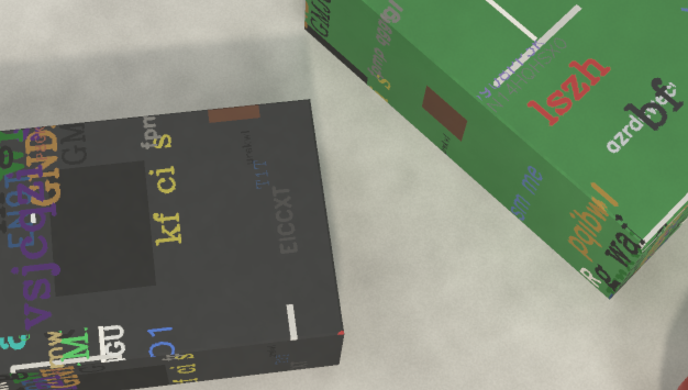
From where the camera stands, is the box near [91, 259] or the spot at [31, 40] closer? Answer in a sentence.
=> The closer one is the box near [91, 259].
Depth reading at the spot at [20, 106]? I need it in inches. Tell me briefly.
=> Roughly 21.9 in from the viewpoint.
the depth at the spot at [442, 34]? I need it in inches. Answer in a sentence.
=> That's 20.2 in.
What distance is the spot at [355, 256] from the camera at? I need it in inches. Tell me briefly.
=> About 21.2 in from the camera.
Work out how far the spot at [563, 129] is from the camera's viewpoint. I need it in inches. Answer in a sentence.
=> It's roughly 19.7 in from the lens.
